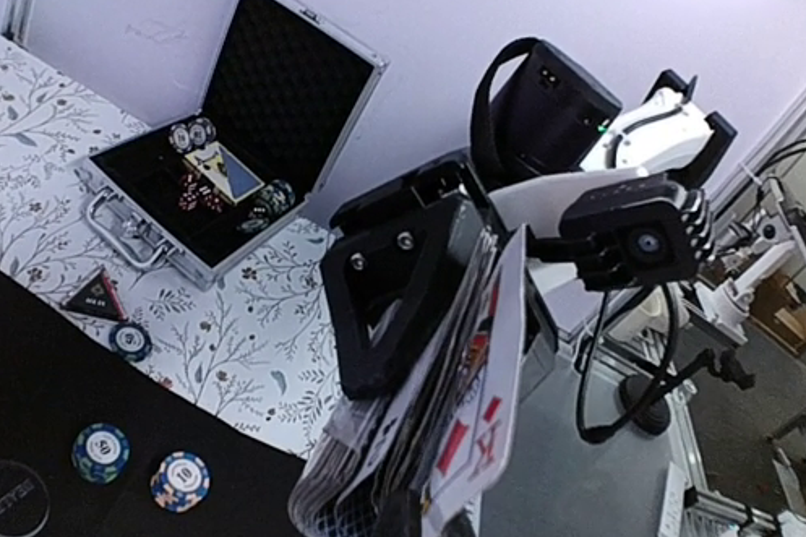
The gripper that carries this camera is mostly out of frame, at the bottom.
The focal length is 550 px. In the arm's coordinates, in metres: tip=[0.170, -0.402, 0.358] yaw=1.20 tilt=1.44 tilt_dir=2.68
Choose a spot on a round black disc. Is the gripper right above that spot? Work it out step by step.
Round black disc: at (8, 490)
Spot straight below the gripper: (421, 511)
Offset right in the picture ≈ -0.138 m
Offset up in the picture ≈ 0.086 m
Picture right, in the arm's axes = (cos(yaw), sin(yaw)) = (cos(1.20), sin(1.20)) = (0.362, 0.932)
Picture up, in the arm's axes = (-sin(yaw), cos(yaw)) = (-0.932, 0.362)
Move = offset right × picture right + offset up × picture up = -0.138 × (0.362, 0.932) + 0.086 × (-0.932, 0.362) = (-0.130, -0.097) m
Target = tip + move = (0.170, -0.402) + (-0.130, -0.097) = (0.040, -0.499) m
Length of the move = √((-0.130)² + (-0.097)²) = 0.162 m
Lined up (within 0.02 m)? 0.162 ≥ 0.02, so no
